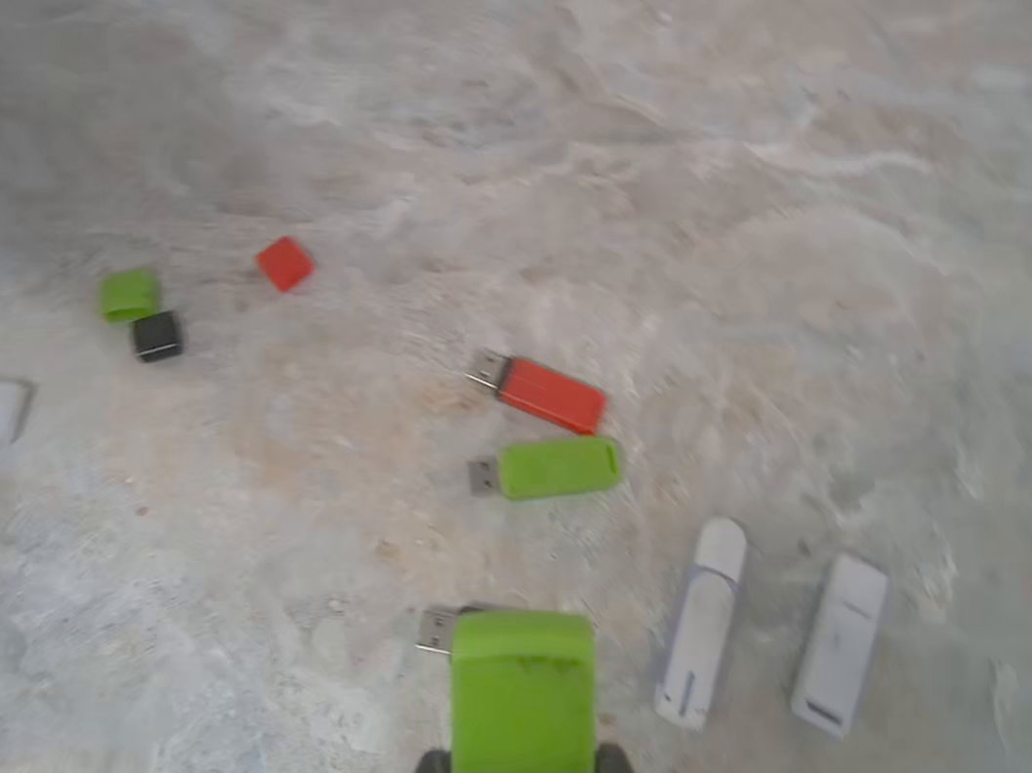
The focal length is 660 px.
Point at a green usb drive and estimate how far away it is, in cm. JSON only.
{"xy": [557, 467], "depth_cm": 24.7}
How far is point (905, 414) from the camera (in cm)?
27.4
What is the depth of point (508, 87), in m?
0.320
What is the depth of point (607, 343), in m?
0.276
